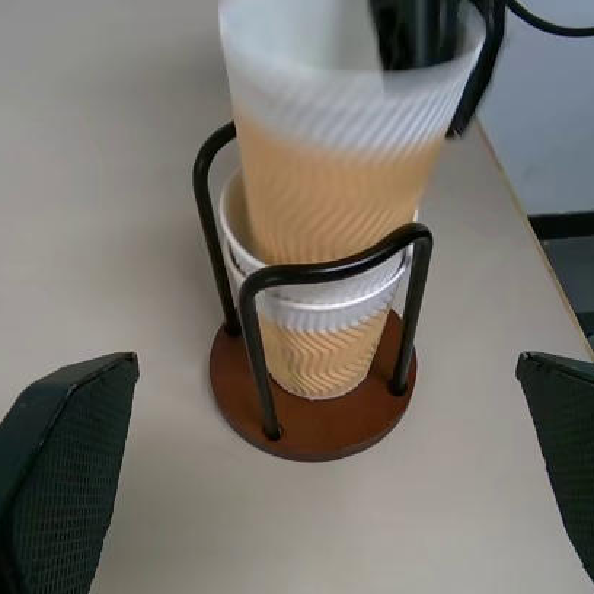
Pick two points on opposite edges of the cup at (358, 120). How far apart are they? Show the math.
Actual span ~ 5.8 cm
Edges: (236, 120), (450, 120)
Span in the image = 450 - 236 = 214 px
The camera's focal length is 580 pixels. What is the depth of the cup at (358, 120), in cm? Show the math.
Depth = focal length * actual span / span in the image = 580 * 5.8 / 214 = 15.7 cm
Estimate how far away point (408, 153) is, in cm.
15.4
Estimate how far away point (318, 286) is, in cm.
19.4
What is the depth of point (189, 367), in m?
0.296
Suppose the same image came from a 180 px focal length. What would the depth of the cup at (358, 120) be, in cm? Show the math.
Depth = focal length * actual span / span in the image = 180 * 5.8 / 214 = 4.9 cm
